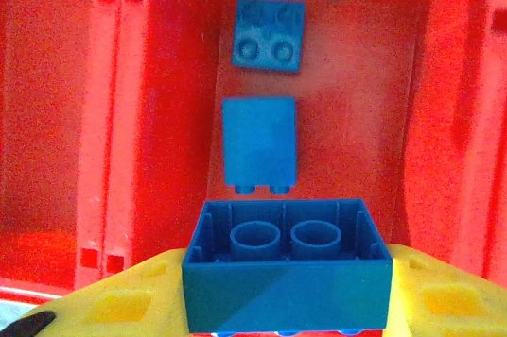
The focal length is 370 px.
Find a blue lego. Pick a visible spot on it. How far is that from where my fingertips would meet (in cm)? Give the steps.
Where the fingertips would meet: pixel (284, 271), depth ≈ 9.3 cm
Blue lego: pixel (282, 267), depth ≈ 7.5 cm
Ahead = object depth − fingertip depth = 7.5 − 9.3 = -1.8 cm
Right of the fingertips ≈ -0.1 cm
Down from the fingertips ≈ -0.8 cm
Distance = √(ahead² + right² + down²) = √((-1.8)² + (-0.1)² + (-0.8)²) = 2.0 cm
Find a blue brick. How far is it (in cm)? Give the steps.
Location: (258, 126)
Edges: (259, 97), (259, 185)
Apparent size = 185 − 97 = 88 px
Real size ≈ 3.8 cm
Distance from the camera = focal length × real size / apparent size = 370 × 3.8 / 88 = 16.0 cm
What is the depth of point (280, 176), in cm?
16.0
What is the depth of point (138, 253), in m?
0.127
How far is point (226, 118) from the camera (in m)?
0.160
